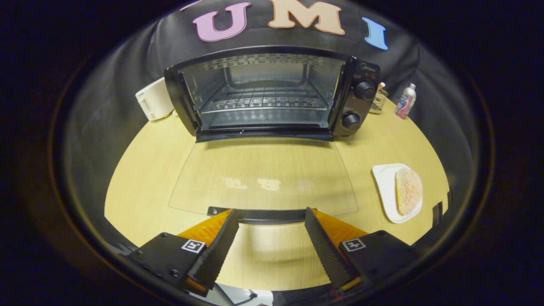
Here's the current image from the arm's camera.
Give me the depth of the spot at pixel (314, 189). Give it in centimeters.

21.1

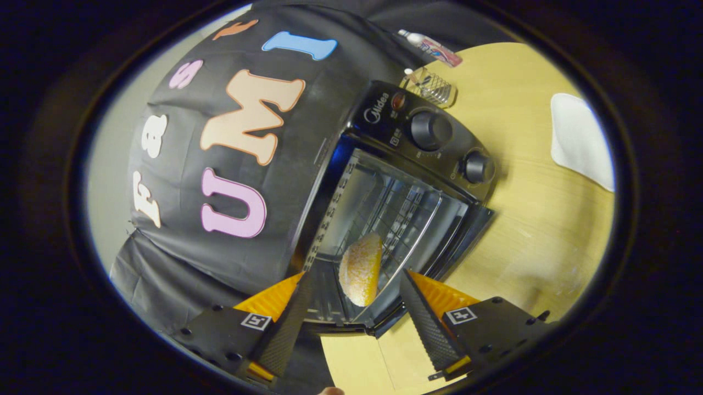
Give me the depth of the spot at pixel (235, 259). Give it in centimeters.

67.2

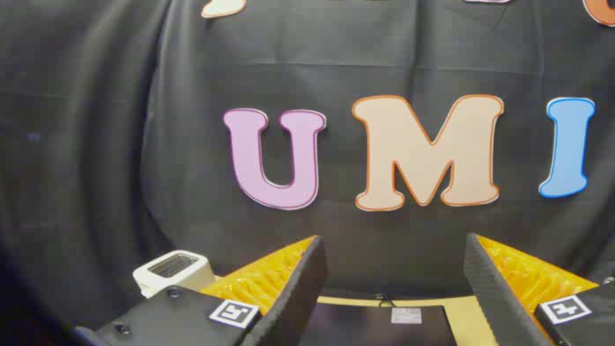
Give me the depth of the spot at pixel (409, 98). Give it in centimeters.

64.0

